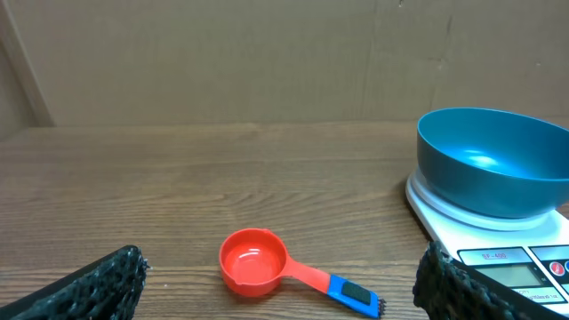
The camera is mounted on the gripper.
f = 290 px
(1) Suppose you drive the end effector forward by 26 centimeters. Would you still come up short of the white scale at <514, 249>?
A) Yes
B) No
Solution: B
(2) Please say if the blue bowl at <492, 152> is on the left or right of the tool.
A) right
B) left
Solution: A
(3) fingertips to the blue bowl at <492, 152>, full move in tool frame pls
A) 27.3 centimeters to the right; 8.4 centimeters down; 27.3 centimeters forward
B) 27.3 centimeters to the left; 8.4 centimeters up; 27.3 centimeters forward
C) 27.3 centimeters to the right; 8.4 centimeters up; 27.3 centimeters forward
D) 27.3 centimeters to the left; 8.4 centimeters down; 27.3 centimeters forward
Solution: A
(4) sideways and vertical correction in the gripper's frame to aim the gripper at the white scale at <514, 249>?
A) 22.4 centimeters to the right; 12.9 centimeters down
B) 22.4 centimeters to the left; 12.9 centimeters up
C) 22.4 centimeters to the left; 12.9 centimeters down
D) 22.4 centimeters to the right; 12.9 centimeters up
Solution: A
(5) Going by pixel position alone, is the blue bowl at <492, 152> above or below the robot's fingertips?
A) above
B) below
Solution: A
